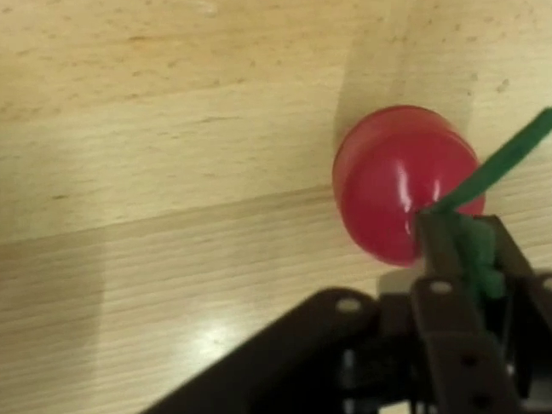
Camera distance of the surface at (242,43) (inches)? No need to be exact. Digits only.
9

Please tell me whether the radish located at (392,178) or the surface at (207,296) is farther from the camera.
surface at (207,296)

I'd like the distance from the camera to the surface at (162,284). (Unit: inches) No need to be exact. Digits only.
10

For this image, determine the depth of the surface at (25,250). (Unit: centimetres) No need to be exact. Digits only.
24

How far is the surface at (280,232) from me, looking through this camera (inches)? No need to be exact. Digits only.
10

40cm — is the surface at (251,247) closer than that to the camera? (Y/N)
Y.

